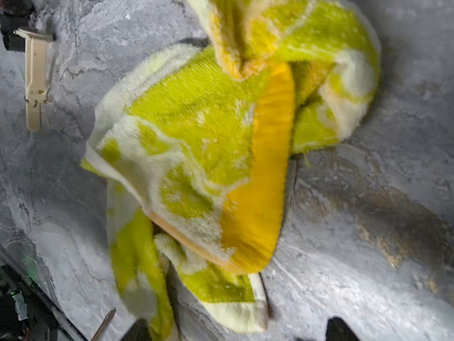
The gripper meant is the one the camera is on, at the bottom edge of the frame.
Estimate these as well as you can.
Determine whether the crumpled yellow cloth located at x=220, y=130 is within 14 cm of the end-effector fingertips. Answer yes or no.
Yes.

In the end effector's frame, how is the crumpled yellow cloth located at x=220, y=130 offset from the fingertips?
Left by 1.2 cm, then up by 3.6 cm, then forward by 8.2 cm.

